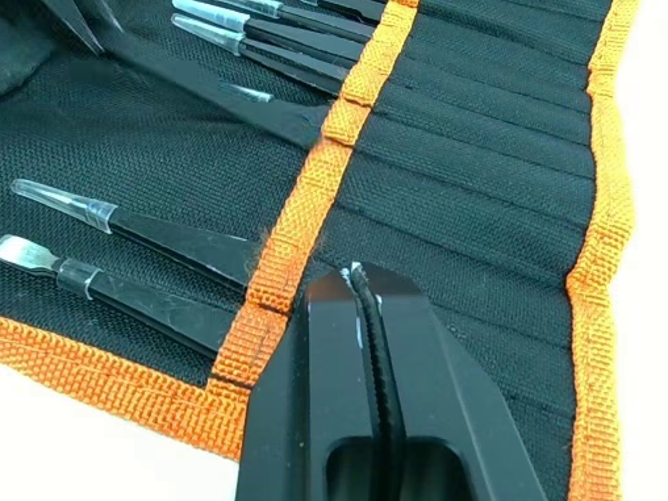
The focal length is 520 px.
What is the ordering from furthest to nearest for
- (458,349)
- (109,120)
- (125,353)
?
(109,120) → (125,353) → (458,349)

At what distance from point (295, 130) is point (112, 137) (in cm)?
4.4

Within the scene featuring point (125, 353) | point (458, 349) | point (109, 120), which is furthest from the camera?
point (109, 120)

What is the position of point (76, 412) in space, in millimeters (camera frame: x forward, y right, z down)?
(91, -47, 29)

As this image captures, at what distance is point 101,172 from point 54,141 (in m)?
0.02

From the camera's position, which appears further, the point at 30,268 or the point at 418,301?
the point at 30,268

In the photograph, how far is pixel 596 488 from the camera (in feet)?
0.30

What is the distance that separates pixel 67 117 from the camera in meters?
0.12

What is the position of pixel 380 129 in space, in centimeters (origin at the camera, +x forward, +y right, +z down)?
(13.0, 1.1, -3.0)

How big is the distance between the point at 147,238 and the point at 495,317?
0.240 feet

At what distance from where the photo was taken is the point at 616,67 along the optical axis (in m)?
0.15

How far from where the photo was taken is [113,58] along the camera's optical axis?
13.4 centimetres

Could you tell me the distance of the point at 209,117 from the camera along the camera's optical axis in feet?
0.42

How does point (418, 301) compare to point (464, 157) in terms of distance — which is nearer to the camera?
point (418, 301)

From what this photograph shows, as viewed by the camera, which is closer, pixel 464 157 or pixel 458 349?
pixel 458 349

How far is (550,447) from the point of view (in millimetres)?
93

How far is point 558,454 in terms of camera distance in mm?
93

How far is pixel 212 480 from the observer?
0.09 meters

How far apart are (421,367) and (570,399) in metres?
0.05

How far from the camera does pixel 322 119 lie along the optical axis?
130 mm

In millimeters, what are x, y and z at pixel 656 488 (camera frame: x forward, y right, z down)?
(92, 55, 41)

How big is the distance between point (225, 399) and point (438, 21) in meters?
0.13

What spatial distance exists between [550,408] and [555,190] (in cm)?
5.3
